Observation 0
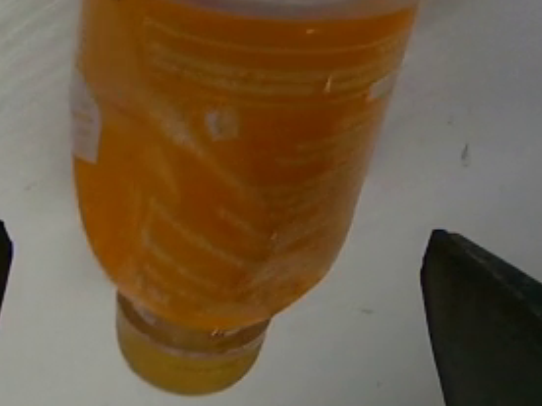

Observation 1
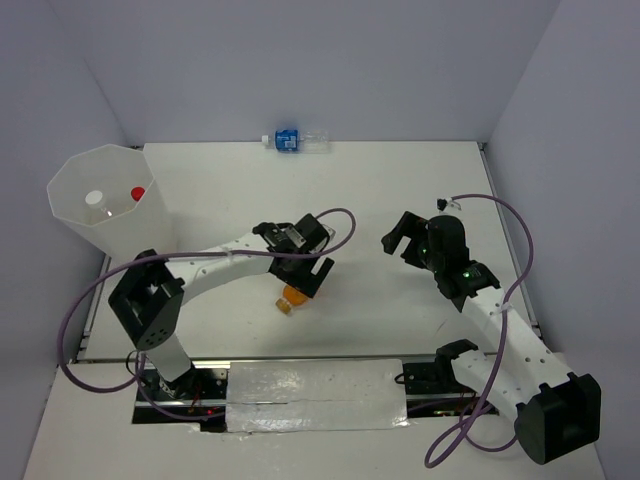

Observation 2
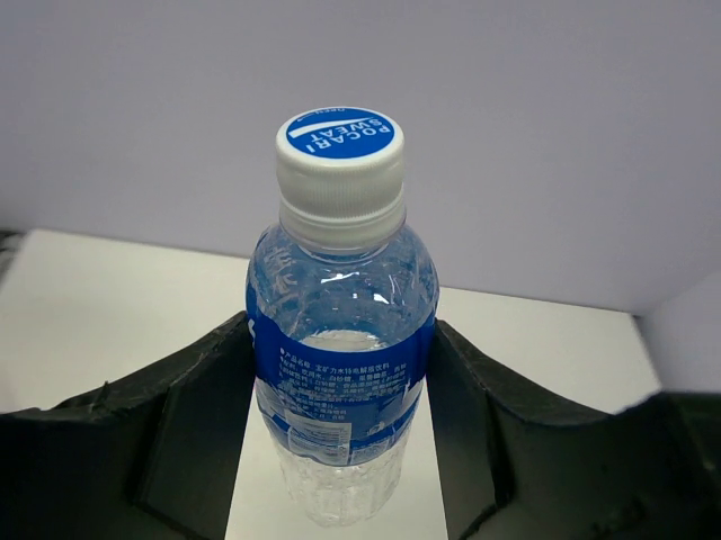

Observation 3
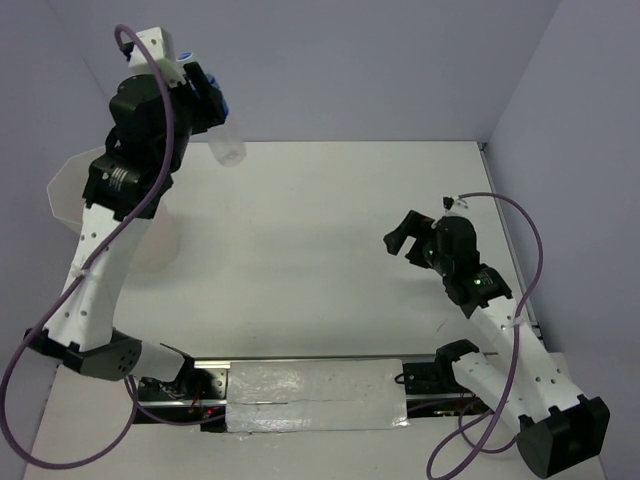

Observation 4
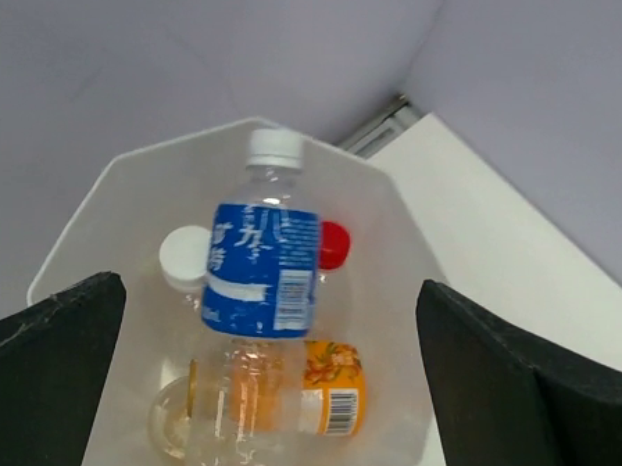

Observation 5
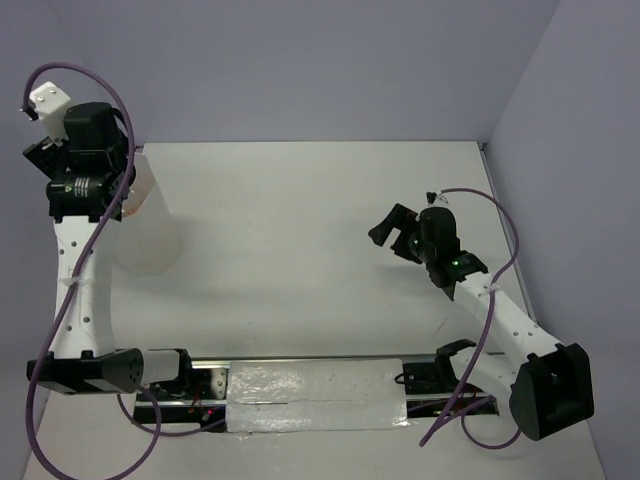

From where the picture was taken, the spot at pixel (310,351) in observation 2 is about 0.114 metres away.
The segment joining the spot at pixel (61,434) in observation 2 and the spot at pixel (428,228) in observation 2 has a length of 0.653 metres.
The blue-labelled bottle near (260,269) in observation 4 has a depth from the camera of 0.270 metres.
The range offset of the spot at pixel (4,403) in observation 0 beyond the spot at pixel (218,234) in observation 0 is 0.105 metres.
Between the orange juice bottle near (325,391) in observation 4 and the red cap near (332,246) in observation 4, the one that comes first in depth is the orange juice bottle.
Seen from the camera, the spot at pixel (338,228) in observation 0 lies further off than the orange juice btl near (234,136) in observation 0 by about 0.027 metres.
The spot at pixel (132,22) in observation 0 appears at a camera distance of 0.131 metres.
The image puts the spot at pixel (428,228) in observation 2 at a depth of 0.682 metres.
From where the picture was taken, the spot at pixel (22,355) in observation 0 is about 0.240 metres away.
